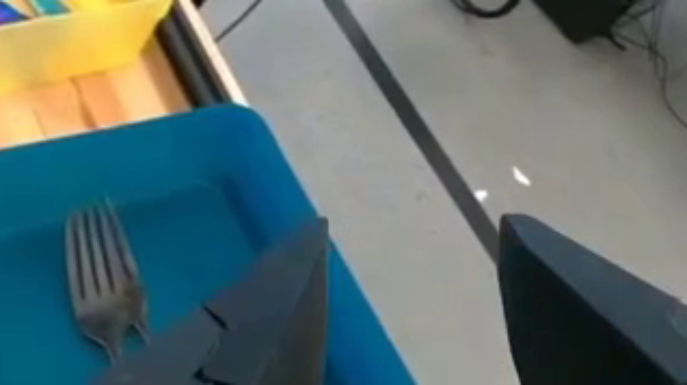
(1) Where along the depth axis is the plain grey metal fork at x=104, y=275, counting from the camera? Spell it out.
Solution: thirty-six centimetres
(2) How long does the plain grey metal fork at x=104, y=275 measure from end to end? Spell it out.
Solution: seven centimetres
